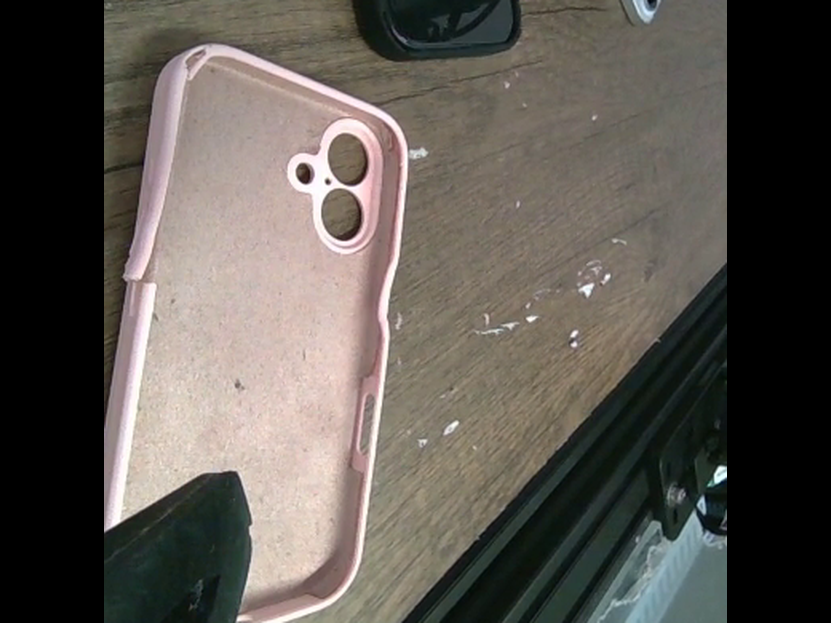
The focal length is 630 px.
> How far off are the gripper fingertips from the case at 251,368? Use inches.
4.1 inches
